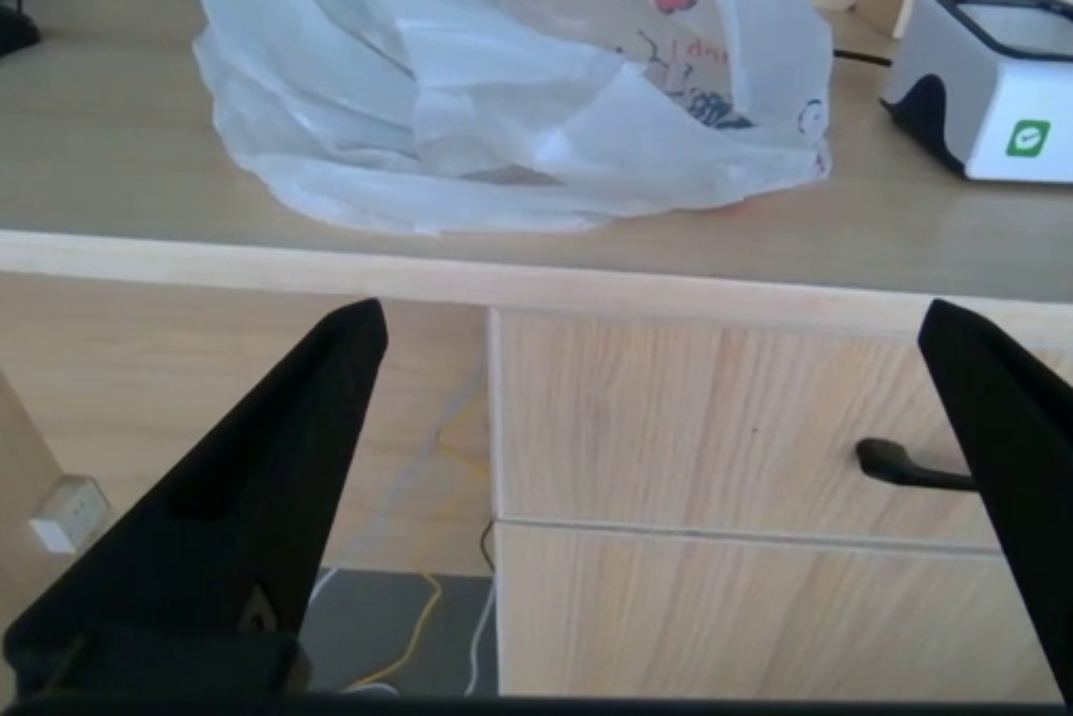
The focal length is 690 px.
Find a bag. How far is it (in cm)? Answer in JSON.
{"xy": [505, 93], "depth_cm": 17.4}
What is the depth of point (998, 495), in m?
0.103
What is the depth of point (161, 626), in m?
0.066
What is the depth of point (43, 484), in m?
1.000
